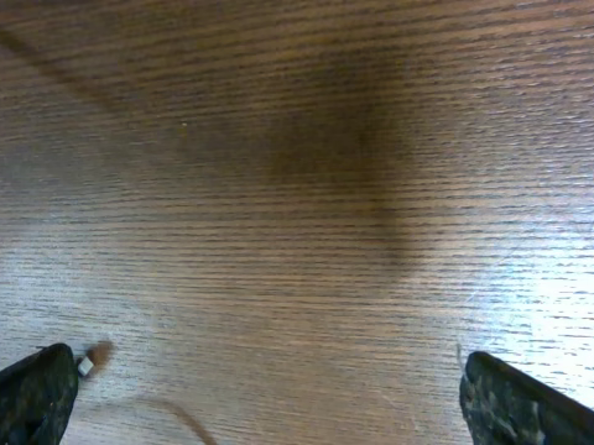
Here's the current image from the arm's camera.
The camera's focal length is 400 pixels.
The camera sees the spot at column 38, row 90 at a depth of 4.9in.
Between the spot at column 281, row 419 and the spot at column 84, row 59, the one that lies farther from the camera is the spot at column 281, row 419.
The camera sees the spot at column 423, row 27 at a depth of 4.0in.
The range from the camera to the spot at column 491, row 381 is 3.3in.
